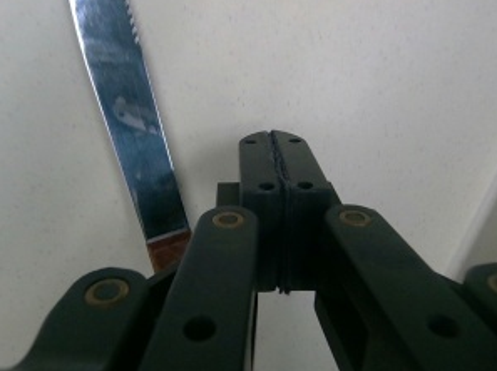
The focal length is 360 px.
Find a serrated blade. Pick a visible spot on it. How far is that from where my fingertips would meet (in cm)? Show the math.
Where the fingertips would meet: pixel (276, 183), depth ≈ 11.2 cm
Serrated blade: pixel (107, 32), depth ≈ 10.1 cm
Ahead = object depth − fingertip depth = 10.1 − 11.2 = -1.1 cm
Right of the fingertips ≈ -4.8 cm
Down from the fingertips ≈ -4.3 cm
Straight-line distance = √(ahead² + right² + down²) = √((-1.1)² + (-4.8)² + (-4.3)²) = 6.5 cm
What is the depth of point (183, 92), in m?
0.108
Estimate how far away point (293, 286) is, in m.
0.083
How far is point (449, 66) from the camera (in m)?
0.126
